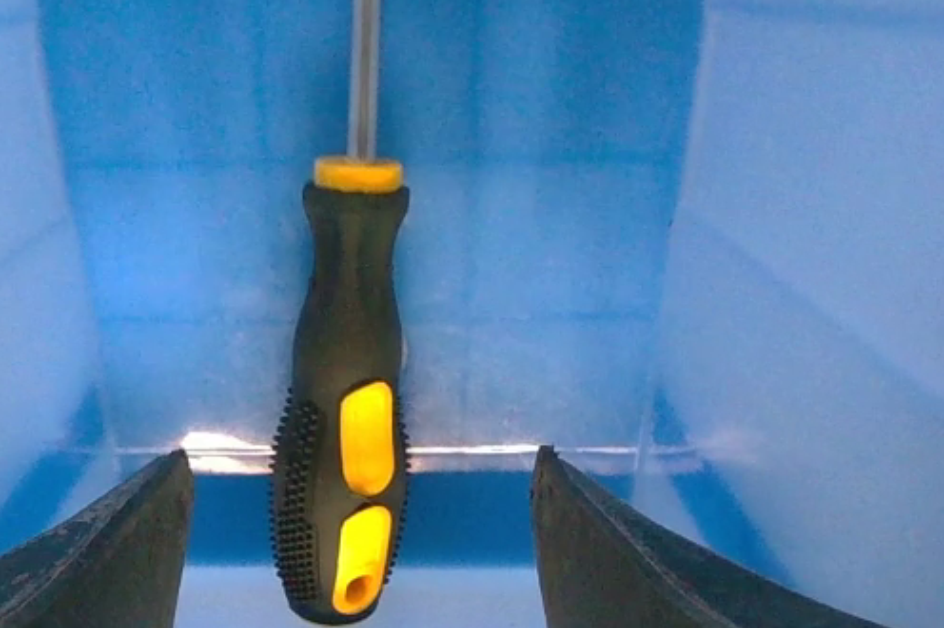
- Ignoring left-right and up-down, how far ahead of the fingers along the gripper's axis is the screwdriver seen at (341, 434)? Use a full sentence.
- The fingertips would draw level with the screwdriver seen at (341, 434) after a forward move of 1.2 cm.
